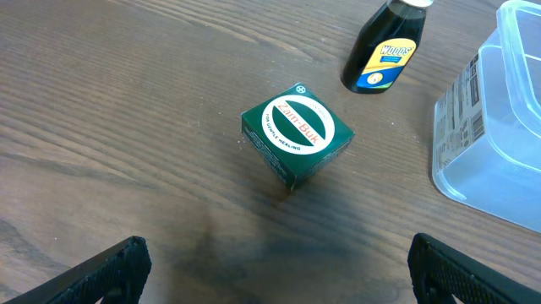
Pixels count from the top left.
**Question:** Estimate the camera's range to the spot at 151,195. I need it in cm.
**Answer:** Close to 19.4 cm.

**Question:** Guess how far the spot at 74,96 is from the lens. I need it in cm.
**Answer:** I'd estimate 22.9 cm.

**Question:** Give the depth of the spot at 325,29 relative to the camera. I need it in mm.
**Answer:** The depth is 318 mm.

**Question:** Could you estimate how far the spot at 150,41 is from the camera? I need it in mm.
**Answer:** 273 mm or so.

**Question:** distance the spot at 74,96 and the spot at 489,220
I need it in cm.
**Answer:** Best guess: 35.5 cm.

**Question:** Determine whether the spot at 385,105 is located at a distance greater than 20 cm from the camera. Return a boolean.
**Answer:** True

